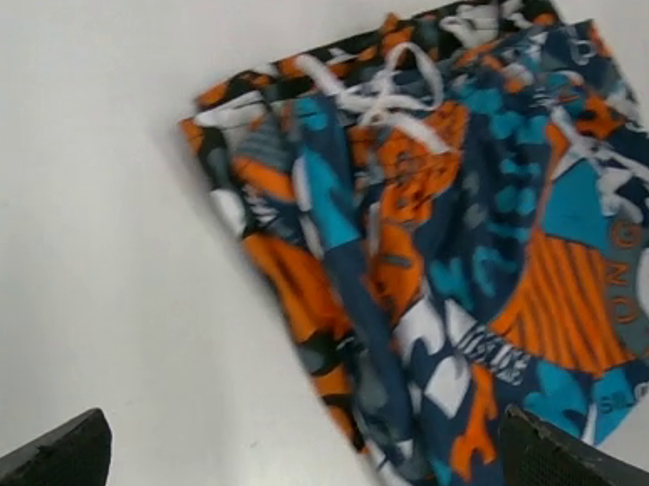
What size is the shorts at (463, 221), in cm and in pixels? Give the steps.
Physical span ≈ 30.2 cm
Edges: (336, 42), (612, 432)
Span in the image = √((612 - 336)² + (432 - 42)²) = 478 px
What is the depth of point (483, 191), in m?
0.39
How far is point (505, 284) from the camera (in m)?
0.38
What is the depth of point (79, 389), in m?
0.32
